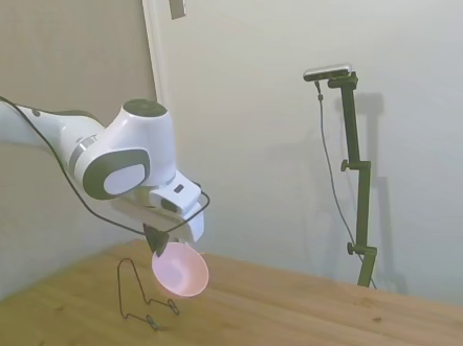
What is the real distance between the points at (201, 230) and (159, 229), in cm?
9.0
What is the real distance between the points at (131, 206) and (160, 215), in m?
0.068
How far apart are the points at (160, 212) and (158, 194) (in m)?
0.067
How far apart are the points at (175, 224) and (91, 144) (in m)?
0.221
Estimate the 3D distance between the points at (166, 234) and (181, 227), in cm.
8.6
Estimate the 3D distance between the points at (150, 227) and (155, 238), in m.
0.029
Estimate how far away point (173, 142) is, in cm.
67.2
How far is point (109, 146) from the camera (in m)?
0.607
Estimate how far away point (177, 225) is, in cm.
74.7
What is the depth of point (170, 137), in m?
0.656
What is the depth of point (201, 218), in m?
0.745
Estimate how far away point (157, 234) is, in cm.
81.0
